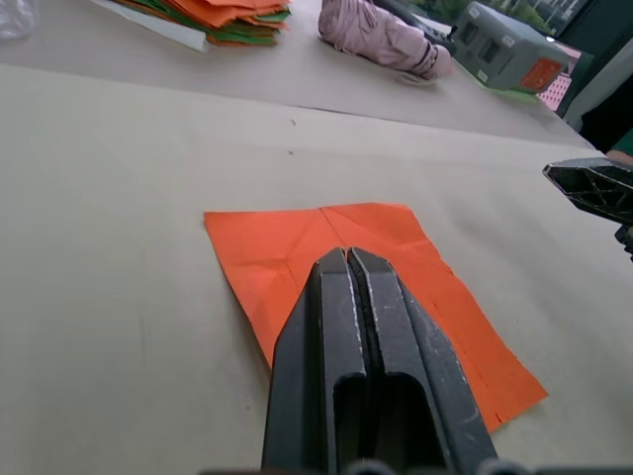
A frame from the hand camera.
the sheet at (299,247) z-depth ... 8.3 inches
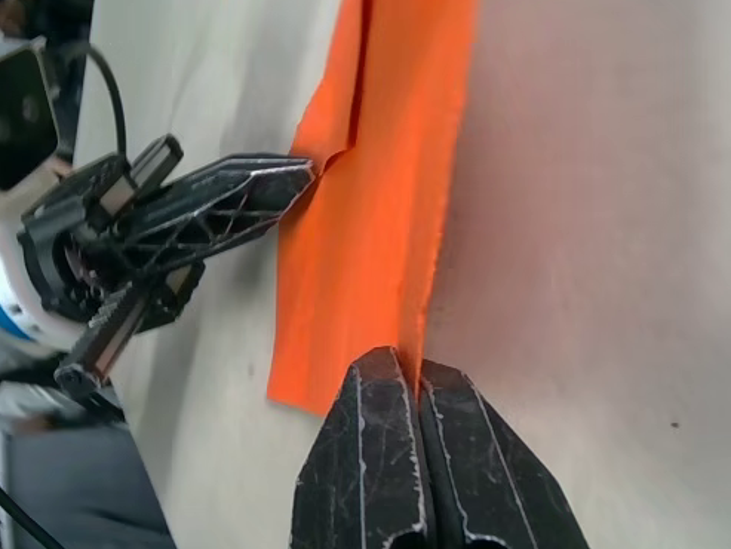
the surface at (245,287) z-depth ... 9.8 inches
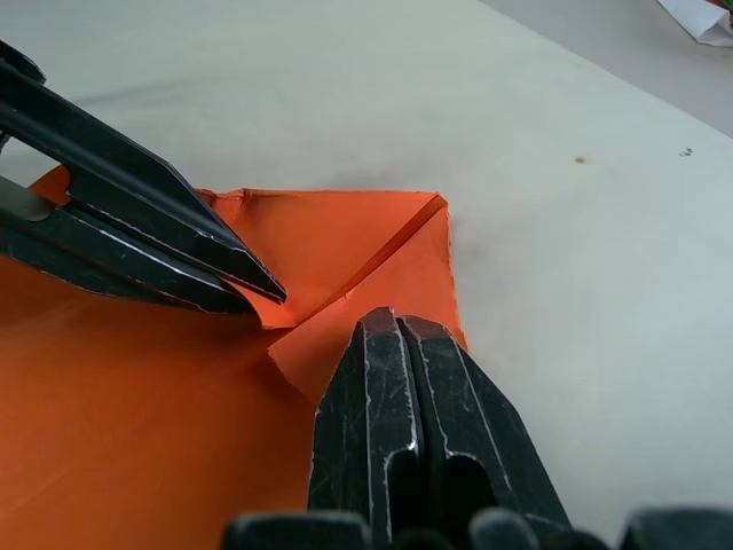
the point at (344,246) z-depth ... 4.9 inches
